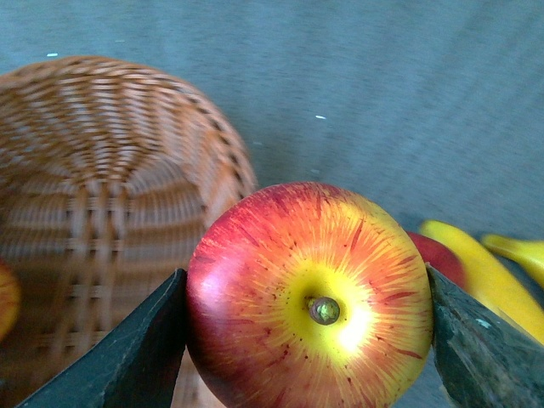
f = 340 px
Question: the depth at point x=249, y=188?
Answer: 20 cm

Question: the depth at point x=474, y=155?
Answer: 32 cm

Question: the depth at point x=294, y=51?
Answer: 36 cm

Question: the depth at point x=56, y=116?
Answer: 24 cm

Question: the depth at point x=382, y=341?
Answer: 8 cm

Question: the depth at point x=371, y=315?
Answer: 8 cm

